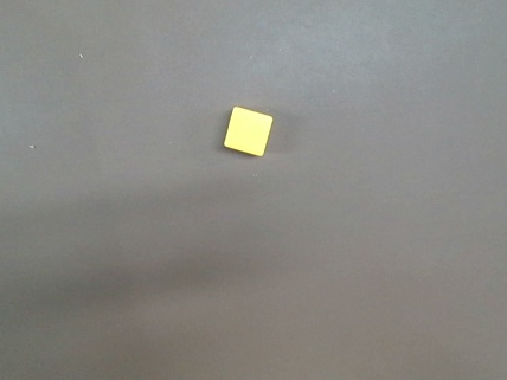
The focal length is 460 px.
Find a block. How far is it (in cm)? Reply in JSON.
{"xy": [249, 129], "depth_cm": 58.0}
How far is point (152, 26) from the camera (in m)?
0.576
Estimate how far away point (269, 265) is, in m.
0.662
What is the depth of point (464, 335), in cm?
70.1
